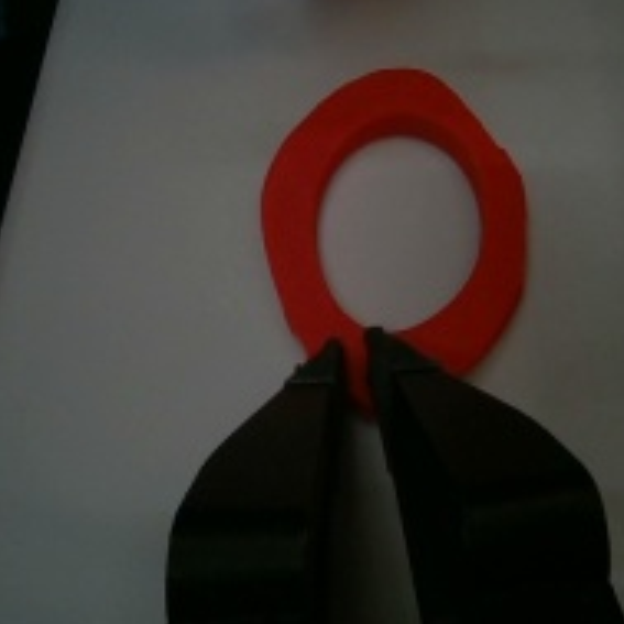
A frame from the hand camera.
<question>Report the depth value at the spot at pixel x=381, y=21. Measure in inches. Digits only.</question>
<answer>7.1</answer>
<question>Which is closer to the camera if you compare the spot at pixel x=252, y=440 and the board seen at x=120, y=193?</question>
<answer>spot at pixel x=252, y=440</answer>
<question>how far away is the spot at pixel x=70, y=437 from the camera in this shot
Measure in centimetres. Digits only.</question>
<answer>15.3</answer>
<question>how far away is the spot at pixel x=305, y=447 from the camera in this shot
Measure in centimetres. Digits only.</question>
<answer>9.2</answer>
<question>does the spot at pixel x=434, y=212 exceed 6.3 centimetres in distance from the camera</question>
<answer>Yes</answer>
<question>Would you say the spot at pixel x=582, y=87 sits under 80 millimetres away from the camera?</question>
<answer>No</answer>
